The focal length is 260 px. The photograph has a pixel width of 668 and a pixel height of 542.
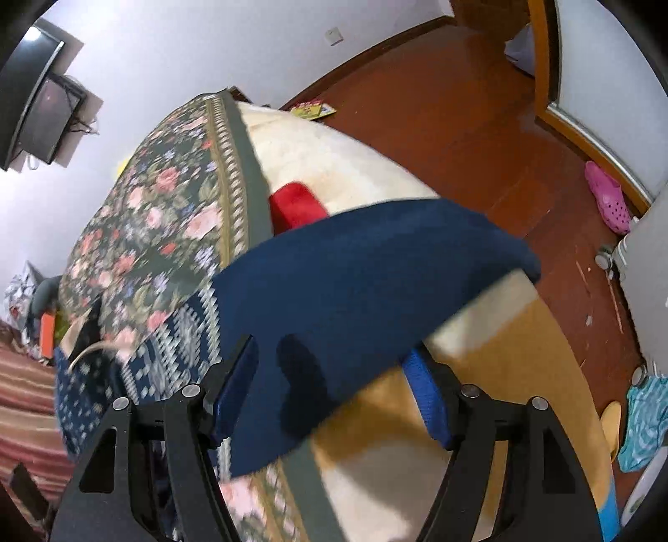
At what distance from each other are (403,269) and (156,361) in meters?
0.221

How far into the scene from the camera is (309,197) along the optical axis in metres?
0.228

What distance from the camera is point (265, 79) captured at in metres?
0.983

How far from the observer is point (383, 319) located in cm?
11.2

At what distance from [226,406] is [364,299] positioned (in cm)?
7.6

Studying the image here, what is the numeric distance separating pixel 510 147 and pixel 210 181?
33.77 inches

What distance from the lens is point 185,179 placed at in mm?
330

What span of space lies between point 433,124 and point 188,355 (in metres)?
0.982

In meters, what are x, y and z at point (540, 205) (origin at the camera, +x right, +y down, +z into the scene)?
(0.605, -0.197, 0.519)

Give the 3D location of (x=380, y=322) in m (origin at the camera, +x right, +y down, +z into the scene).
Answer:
(0.024, 0.021, 0.112)

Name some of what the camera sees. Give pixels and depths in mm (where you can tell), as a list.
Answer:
- red cushion (297,204): 227 mm
- pink shoe (607,196)
- wall TV (19,78)
- wooden floor (459,104): 733 mm

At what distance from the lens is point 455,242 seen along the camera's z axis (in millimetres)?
118

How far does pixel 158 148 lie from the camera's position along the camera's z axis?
372mm

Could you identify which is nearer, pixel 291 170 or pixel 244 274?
pixel 244 274

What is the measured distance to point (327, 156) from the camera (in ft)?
0.845

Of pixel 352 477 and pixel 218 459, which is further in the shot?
pixel 218 459

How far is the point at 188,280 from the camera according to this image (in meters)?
0.230

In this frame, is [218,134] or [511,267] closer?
[511,267]
